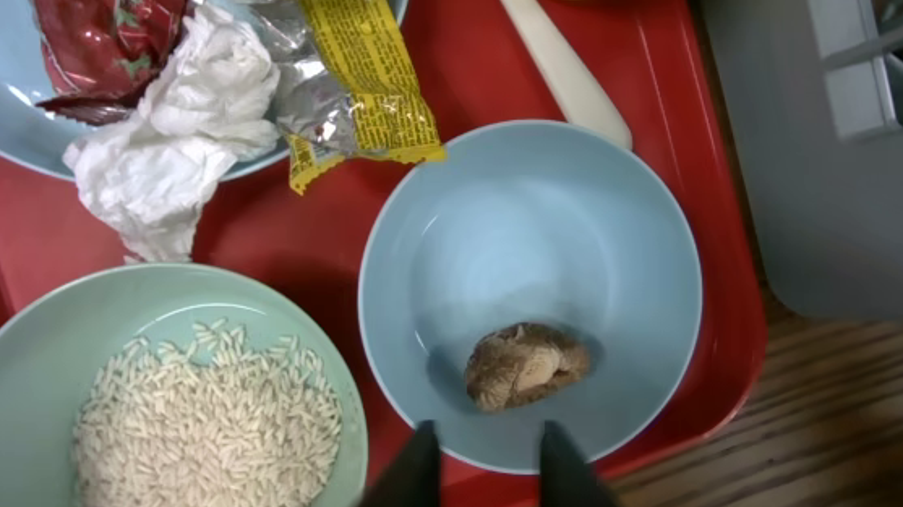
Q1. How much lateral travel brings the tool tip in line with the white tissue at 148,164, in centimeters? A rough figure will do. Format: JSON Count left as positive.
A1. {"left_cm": 11}

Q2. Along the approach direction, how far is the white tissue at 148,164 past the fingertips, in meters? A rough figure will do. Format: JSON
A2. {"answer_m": 0.09}

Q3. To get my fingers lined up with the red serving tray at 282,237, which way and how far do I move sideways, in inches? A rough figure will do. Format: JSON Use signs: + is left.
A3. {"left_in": 3}

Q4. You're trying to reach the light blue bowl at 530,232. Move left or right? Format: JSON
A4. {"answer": "right"}

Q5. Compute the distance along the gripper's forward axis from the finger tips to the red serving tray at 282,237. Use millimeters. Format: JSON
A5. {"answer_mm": 120}

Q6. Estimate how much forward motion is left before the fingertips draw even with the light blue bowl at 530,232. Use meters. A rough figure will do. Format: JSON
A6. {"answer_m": 0.14}

